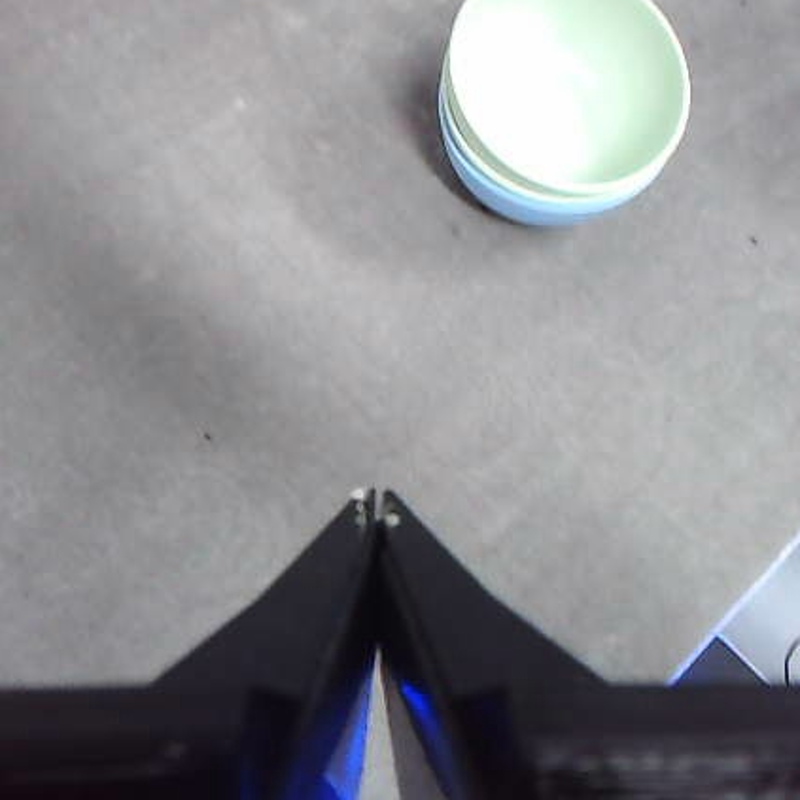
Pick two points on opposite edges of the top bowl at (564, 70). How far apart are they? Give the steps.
True size ≈ 14.2 cm
Opposite edges: (450, 36), (687, 115)
Apparent size = √((687 - 450)² + (115 - 36)²) = 250 px
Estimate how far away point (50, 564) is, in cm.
44.4
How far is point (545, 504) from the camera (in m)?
0.468
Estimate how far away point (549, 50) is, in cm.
54.9
